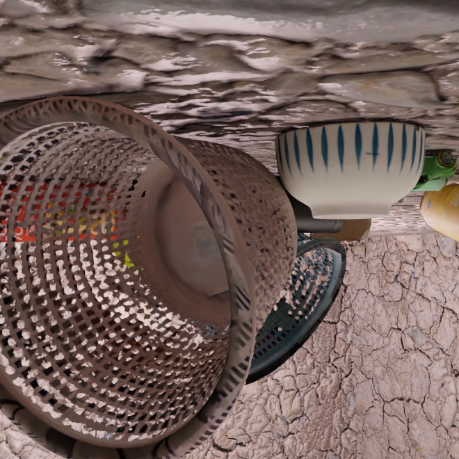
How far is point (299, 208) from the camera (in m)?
0.686
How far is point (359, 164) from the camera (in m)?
0.468
